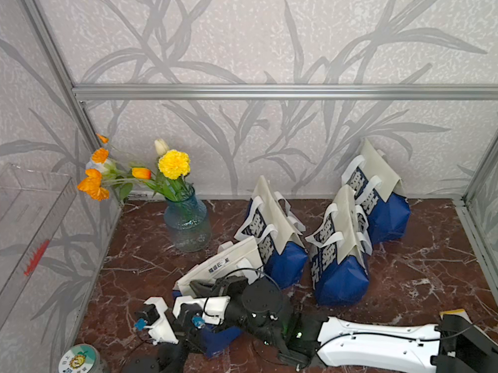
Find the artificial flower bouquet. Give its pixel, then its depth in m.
(102, 173), 0.932 m
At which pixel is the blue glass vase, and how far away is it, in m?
(187, 225), 1.010 m
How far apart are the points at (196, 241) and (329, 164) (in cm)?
48.7
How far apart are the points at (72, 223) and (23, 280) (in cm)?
38.2
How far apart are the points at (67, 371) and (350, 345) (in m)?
0.626
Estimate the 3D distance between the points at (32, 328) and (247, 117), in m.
0.756
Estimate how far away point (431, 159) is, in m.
1.168
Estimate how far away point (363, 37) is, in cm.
88.1
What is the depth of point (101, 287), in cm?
101.4
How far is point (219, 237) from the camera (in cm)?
113.5
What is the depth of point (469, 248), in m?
1.110
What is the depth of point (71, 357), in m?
0.801
